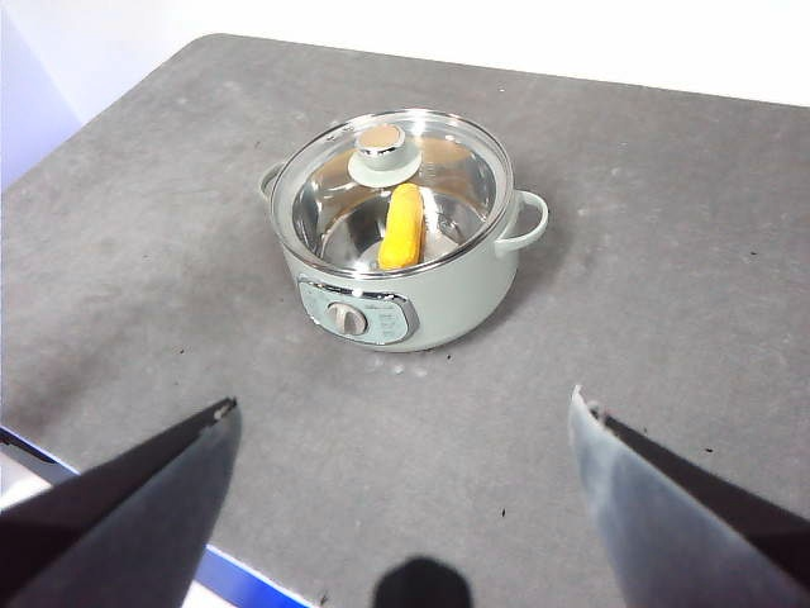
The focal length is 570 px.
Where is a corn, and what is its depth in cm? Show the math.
Position in the image: (401, 224)
Edges: (386, 223), (422, 232)
Size in the image = √((422 − 386)² + (232 − 223)²) = 37 px
True size ≈ 4.0 cm
Depth = focal length × true size ÷ size in the image = 570 × 4.0 ÷ 37 = 61.6 cm
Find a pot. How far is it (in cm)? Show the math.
Position in the image: (438, 304)
Edges: (295, 282), (513, 173)
Size in the image = √((513 − 295)² + (282 − 173)²) = 244 px
True size ≈ 23.0 cm
Depth = focal length × true size ÷ size in the image = 570 × 23.0 ÷ 244 = 53.7 cm
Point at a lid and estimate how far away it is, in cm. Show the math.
Position in the image: (438, 158)
Edges: (272, 214), (511, 174)
Size in the image = √((511 − 272)² + (214 − 174)²) = 242 px
True size ≈ 23.9 cm
Depth = focal length × true size ÷ size in the image = 570 × 23.9 ÷ 242 = 56.3 cm
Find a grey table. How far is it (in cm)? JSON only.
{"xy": [658, 317], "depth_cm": 58.1}
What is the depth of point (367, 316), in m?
0.523
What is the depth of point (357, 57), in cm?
96.6
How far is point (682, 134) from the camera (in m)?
0.738
